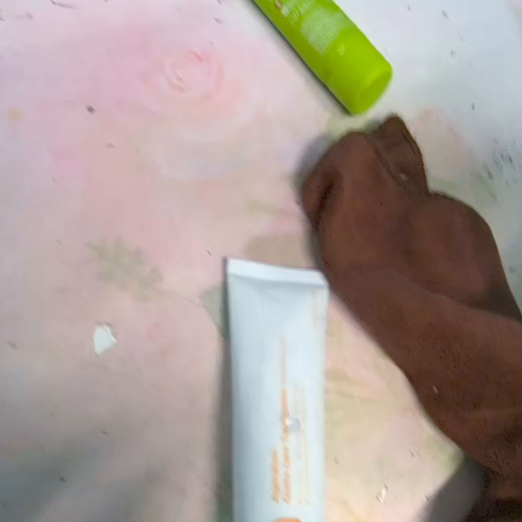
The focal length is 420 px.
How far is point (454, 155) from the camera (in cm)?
25.1
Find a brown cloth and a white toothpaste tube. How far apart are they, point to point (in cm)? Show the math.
Brown cloth: at (506, 381), depth ≈ 17.1 cm
White toothpaste tube: at (278, 301), depth ≈ 19.1 cm
Difference in the image plane ≈ 9.8 cm
Depth difference = 19.1 - 17.1 = 2.0 cm
Distance = √(difference in the image plane² + depth difference²) = √(9.8² + 2.0²) = 10.0 cm
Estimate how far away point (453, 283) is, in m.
0.210
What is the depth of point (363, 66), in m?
0.215
